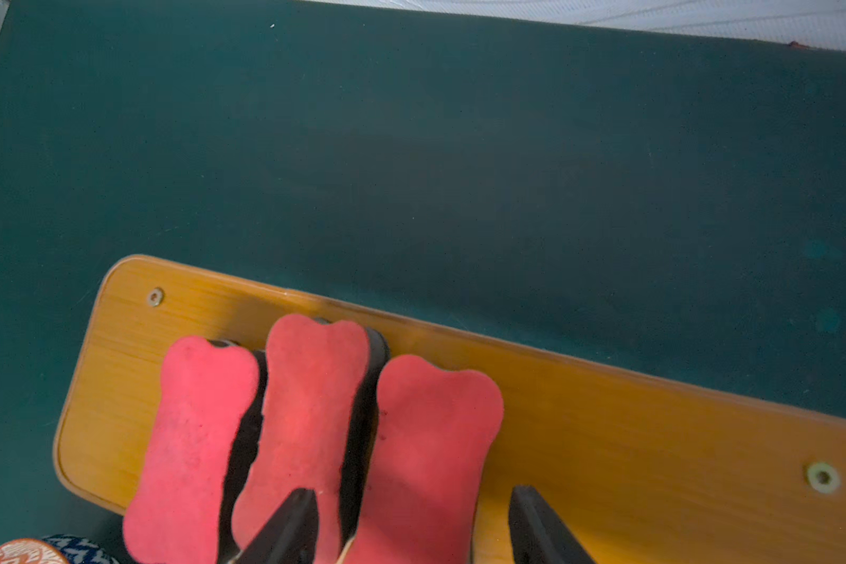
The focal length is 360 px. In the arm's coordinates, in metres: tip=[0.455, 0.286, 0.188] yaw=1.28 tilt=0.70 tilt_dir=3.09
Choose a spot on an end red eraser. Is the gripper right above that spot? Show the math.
End red eraser: at (426, 457)
Spot straight below the gripper: (421, 511)
Gap right in the image ≈ 0.001 m
Gap up in the image ≈ 0.014 m
Image right, in the arm's axes = (cos(yaw), sin(yaw)) = (cos(1.28), sin(1.28)) = (0.287, 0.958)
Image up, in the arm's axes = (-sin(yaw), cos(yaw)) = (-0.958, 0.287)
Move = gap right × image right + gap up × image up = 0.001 × (0.287, 0.958) + 0.014 × (-0.958, 0.287) = (-0.013, 0.005) m
New position = tip + move = (0.455, 0.286) + (-0.013, 0.005) = (0.442, 0.291) m
Distance to move = √((-0.013)² + 0.005²) = 0.014 m
Lined up (within 0.02 m)? 0.014 < 0.02, so yes
